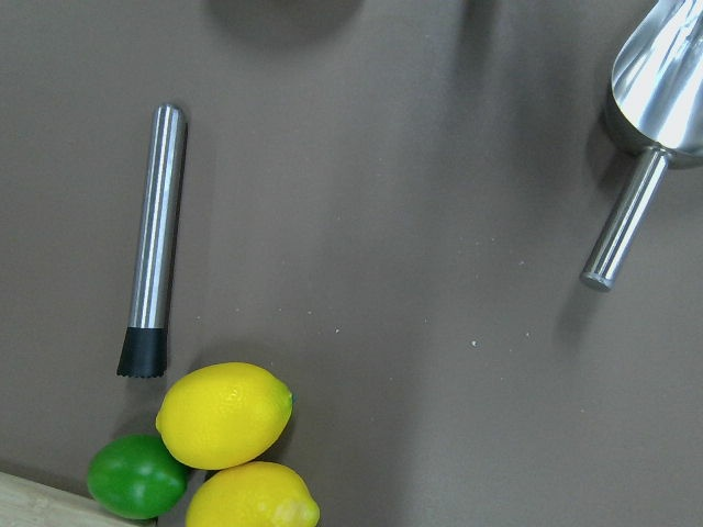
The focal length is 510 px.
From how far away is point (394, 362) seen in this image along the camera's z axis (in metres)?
0.365

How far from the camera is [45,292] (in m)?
0.406

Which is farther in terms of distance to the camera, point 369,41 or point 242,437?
point 369,41

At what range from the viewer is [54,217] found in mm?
412

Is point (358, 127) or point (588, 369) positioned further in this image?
point (358, 127)

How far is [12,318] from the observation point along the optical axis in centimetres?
40.8

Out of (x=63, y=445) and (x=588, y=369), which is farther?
(x=63, y=445)

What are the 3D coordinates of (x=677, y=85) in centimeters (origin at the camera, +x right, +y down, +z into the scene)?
(21.3, -11.6, 33.3)

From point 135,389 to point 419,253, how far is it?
239 millimetres

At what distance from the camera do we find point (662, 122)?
0.330 metres

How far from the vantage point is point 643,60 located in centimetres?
33.1

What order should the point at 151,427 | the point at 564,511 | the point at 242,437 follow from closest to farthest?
the point at 242,437 < the point at 564,511 < the point at 151,427

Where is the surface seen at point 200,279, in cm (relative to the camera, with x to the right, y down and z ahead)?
(-11.7, 1.4, 39.1)

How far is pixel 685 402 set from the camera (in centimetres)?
33.7

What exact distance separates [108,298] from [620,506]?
1.306ft

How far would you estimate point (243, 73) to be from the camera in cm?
40.4

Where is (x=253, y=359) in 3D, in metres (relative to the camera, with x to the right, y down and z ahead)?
(-0.074, 0.073, 0.378)

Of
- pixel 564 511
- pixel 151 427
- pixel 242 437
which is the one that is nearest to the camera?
pixel 242 437

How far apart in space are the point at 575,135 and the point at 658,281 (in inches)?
4.60

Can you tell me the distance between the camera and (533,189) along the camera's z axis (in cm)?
36.5

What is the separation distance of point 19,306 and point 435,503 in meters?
0.356

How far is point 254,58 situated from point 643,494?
422mm

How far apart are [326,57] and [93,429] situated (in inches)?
13.34
